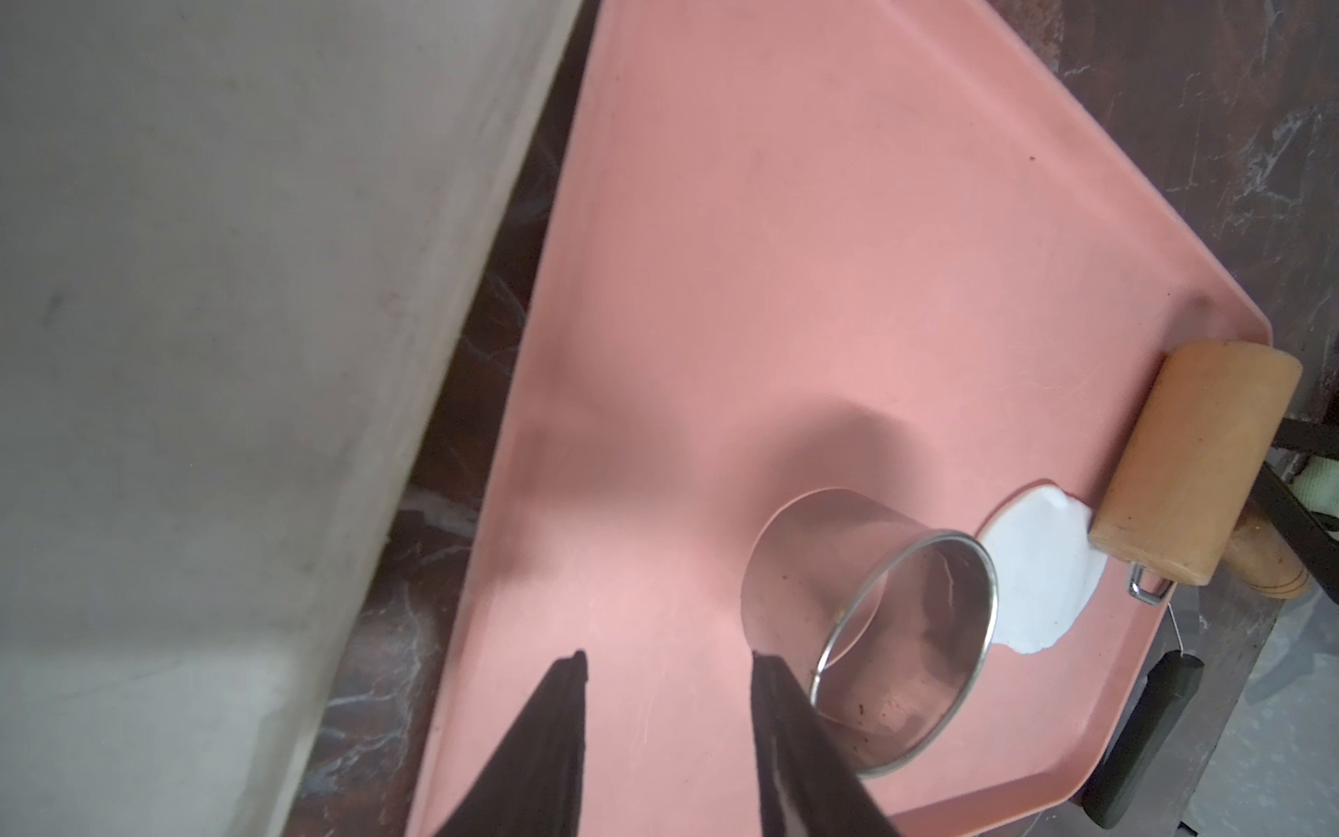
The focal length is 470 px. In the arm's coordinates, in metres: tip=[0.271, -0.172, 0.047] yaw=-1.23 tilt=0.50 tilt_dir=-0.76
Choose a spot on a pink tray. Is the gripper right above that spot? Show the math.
Pink tray: at (872, 280)
Where the gripper would land: (611, 591)
Error right in the picture ≈ 0.080 m
Error up in the picture ≈ 0.073 m
Picture right, in the arm's axes = (cos(yaw), sin(yaw)) = (cos(-1.23), sin(-1.23)) = (0.334, -0.942)
Picture up, in the arm's axes = (-sin(yaw), cos(yaw)) = (0.942, 0.334)
Move = error right * picture right + error up * picture up = 0.080 * (0.334, -0.942) + 0.073 * (0.942, 0.334) = (0.095, -0.051) m
Target = tip + move = (0.271, -0.172) + (0.095, -0.051) = (0.366, -0.223) m
Distance to move = sqrt(0.095^2 + (-0.051)^2) = 0.108 m
Lined up (within 0.02 m)? 0.108 >= 0.02, so no
